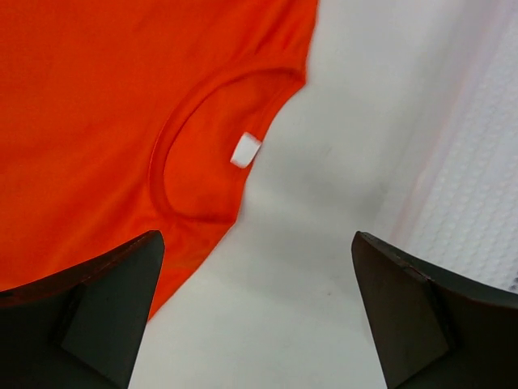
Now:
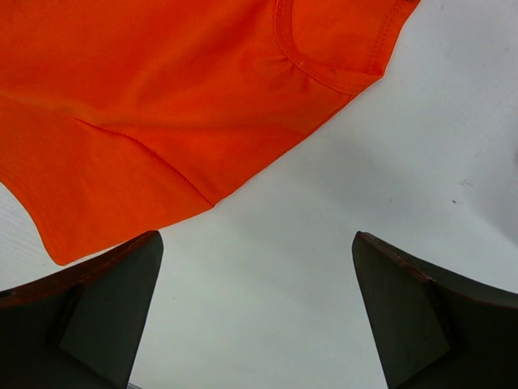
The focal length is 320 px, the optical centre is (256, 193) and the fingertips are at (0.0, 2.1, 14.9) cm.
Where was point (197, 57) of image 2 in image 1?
[98, 232]
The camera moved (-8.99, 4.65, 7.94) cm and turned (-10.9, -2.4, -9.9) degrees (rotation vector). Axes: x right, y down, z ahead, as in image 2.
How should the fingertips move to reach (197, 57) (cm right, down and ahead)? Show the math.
Match in image 1: (98, 232)
Lens distortion: small
With the camera's turn undone = (98, 232) rotated by (10.9, 2.4, 9.9) degrees = (115, 145)
Parallax in y = 145 - 57 = 88 px
Pixels from centre = 145 - 193 = -48 px
Depth = (focal length · move down - pixels from centre · move ahead) / parallax = (320 · 4.65 - (-48) · 7.94) / 88 = (1488 - (-381.12)) / 88 = 1869.12 / 88 = 21.2 cm
Right of the camera = (x - centre x) · depth / focal length = (197 - 256) · 21.2 / 320 = -3.9 cm
Down from the camera = (y - centre y) · depth / focal length = (57 - 193) · 21.2 / 320 = -9.0 cm
From the fingertips = (right, down, depth) - fingertips = (-3.9, -9.0, 21.2) - (0.0, 2.1, 14.9) = (-3.9, -11.1, 6.3) cm
Between the fingers? no
